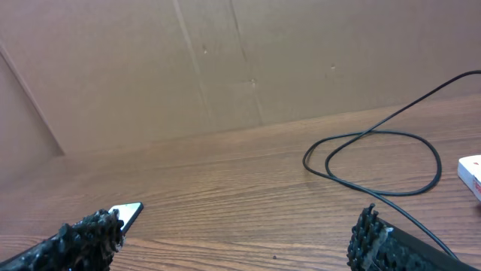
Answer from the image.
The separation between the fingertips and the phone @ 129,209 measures 0.434 meters.
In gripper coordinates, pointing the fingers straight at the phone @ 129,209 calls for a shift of 0.209 meters to the left and 0.250 meters down.
